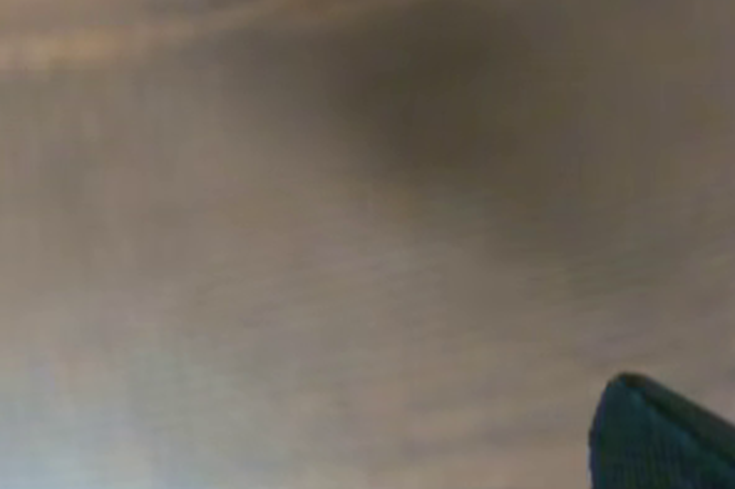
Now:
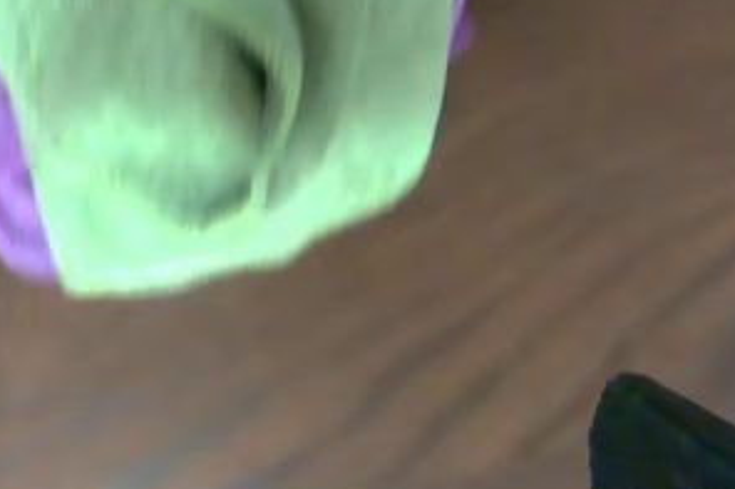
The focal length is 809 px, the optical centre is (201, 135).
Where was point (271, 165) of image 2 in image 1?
out of view
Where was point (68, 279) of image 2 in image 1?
out of view
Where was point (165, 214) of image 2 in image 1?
out of view
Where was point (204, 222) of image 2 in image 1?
out of view
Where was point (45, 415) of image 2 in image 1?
out of view
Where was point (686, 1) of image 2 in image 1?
out of view
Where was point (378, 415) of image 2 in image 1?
out of view
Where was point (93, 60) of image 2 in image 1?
out of view
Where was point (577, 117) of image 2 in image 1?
out of view
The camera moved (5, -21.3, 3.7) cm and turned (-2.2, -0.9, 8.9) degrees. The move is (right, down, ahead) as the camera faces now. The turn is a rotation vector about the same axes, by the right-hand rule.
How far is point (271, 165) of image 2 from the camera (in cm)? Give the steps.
In image 1: out of view, so can't triangulate
Depth ≈ 20.3 cm
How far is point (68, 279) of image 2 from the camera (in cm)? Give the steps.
In image 1: out of view, so can't triangulate
Depth ≈ 26.3 cm
